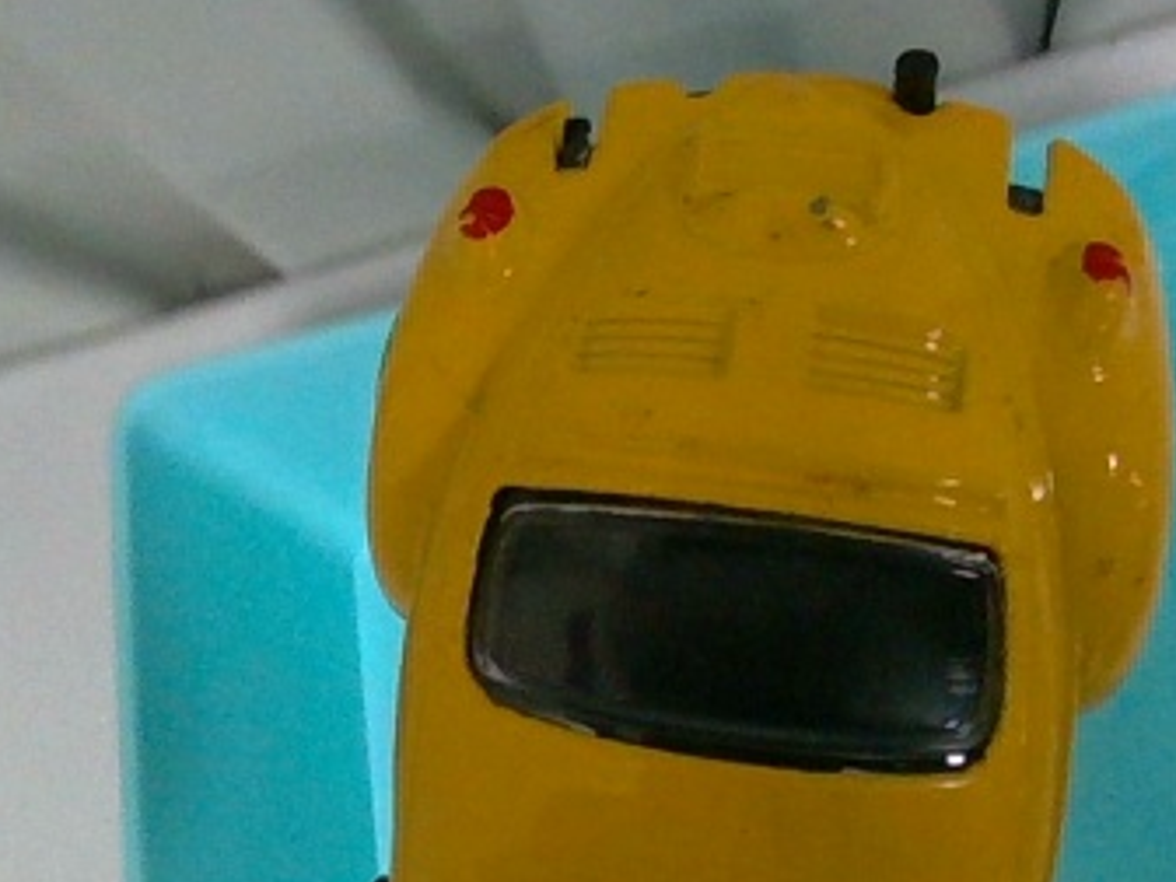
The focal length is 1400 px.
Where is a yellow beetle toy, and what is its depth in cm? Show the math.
Position in the image: (736, 785)
Edge pixels: (400, 717), (1076, 717)
Size in pixels = 1076 - 400 = 676 px
Real size ~ 3.6 cm
Depth = focal length * real size / size in pixels = 1400 * 3.6 / 676 = 7.5 cm
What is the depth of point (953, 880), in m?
0.072
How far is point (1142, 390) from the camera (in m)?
0.081
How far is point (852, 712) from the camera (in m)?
0.071
